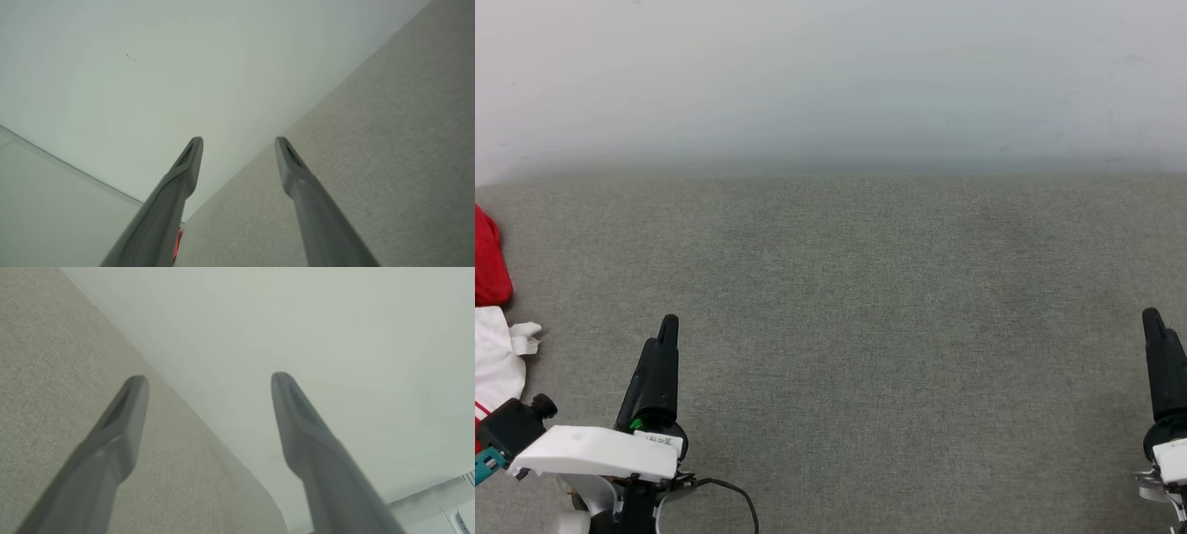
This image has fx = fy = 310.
[request] Tell me if the surface at (292,394) is beyond 20 cm from the camera. True or false?
[reply] false
[request] Is the surface at (388,444) farther from the camera than the surface at (53,404), or is it the other way around?
[reply] surface at (388,444)
[request] Can you measure the surface at (292,394) to the surface at (114,457) (cm)? Leave out the unit.
[reply] 5.3
[request] Which would the camera see as farther away: the surface at (246,317) or the surface at (114,457)?
[reply] surface at (246,317)
